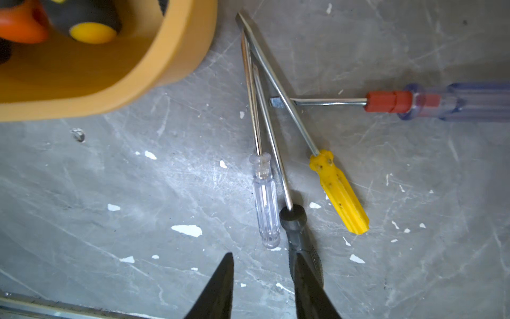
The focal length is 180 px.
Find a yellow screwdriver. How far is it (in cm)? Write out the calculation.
Pixel: (339, 191)
Edges: (237, 14), (362, 233)
Span in pixels = sqrt((362 - 237)**2 + (233 - 14)**2) = 252 px
Physical span ~ 16.2 cm
Depth = focal length * physical span / span in pixels = 180 * 16.2 / 252 = 11.6 cm
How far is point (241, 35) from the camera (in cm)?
10.8
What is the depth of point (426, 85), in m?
0.117
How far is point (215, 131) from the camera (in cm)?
12.8
